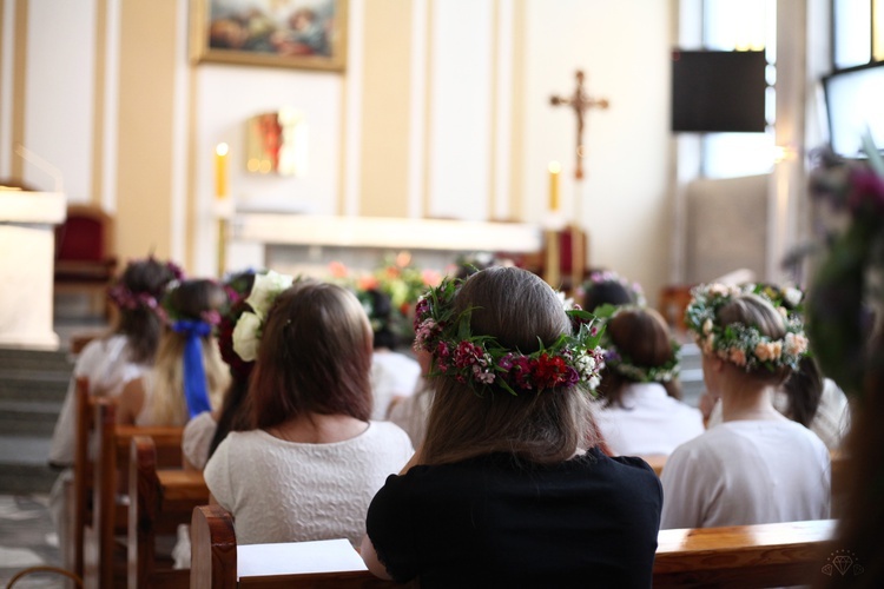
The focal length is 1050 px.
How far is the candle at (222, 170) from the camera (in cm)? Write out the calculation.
Opposite edges: (222, 142), (222, 198)
True size ≈ 39.3 cm
Size in pixels = 198 − 142 = 56 px
Depth = focal length × true size ÷ size in pixels = 1050 × 39.3 ÷ 56 = 736.9 cm
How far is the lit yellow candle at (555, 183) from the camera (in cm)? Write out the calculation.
Opposite edges: (554, 161), (554, 211)
True size ≈ 36.4 cm
Size in pixels = 211 − 161 = 50 px
Depth = focal length × true size ÷ size in pixels = 1050 × 36.4 ÷ 50 = 764.4 cm
